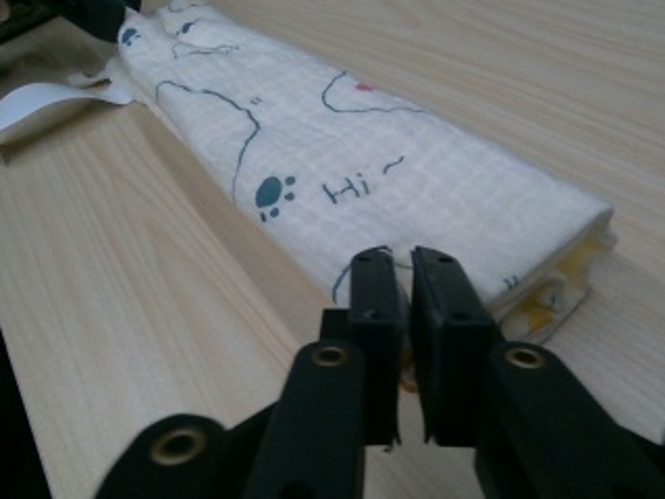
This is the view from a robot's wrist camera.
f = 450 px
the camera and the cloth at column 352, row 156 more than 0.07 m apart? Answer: yes
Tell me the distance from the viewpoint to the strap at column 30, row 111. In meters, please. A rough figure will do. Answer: roughly 0.26 m
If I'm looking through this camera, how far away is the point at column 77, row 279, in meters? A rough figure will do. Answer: roughly 0.19 m
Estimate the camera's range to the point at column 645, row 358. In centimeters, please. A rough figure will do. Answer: roughly 11 cm
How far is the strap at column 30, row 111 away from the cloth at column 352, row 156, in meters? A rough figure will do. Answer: roughly 0.22 m
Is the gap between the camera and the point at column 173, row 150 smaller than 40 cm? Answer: yes
